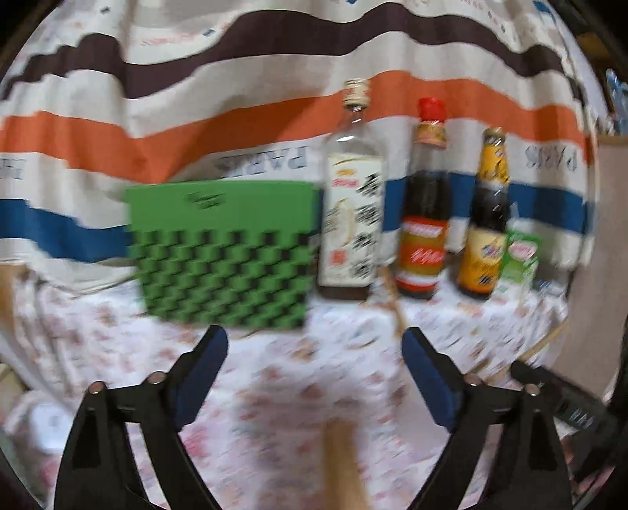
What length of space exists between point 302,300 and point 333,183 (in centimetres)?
11.9

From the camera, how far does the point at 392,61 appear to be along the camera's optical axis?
0.686 ft

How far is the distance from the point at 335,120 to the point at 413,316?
0.267 m

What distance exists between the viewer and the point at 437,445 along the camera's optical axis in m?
0.196

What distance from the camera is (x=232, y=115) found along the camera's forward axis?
0.228 metres

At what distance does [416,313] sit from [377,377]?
0.322 feet

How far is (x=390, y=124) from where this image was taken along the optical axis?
0.240 m

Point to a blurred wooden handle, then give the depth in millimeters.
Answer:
[345, 463], 193 millimeters

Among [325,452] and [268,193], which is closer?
[268,193]

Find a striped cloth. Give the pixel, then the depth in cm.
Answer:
(236,98), 21.2 cm

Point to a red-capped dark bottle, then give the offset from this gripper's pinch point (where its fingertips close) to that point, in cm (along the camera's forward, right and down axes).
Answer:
(424, 220), offset (12.3, 12.9, -8.3)

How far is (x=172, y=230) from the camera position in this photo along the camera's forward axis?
0.179 metres

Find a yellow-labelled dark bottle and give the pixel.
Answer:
(487,220)

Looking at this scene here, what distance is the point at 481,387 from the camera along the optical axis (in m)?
0.061

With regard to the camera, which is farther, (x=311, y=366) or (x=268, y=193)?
(x=311, y=366)

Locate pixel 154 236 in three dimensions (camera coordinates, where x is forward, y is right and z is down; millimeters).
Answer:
(180, -140, -23)

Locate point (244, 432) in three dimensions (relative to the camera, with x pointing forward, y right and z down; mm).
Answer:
(228, -82, 204)

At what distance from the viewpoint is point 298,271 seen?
20.1 cm

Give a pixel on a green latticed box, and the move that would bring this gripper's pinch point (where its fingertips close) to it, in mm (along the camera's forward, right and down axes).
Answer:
[224,251], offset (59, -73, -43)

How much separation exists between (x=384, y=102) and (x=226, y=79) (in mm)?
183

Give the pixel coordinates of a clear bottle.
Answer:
(353, 212)

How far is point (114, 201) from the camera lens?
22.2 centimetres

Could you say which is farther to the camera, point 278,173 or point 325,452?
point 278,173
